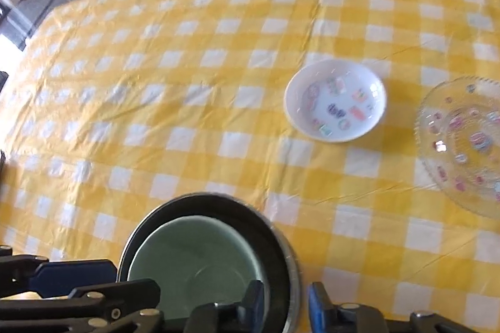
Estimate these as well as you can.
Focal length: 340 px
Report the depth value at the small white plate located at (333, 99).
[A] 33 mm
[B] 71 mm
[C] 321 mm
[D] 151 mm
C

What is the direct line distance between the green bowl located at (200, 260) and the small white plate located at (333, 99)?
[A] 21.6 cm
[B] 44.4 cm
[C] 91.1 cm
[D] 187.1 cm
A

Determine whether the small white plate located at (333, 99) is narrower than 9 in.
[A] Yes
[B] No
A

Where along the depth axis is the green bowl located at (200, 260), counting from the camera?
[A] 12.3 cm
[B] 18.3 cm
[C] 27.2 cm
B

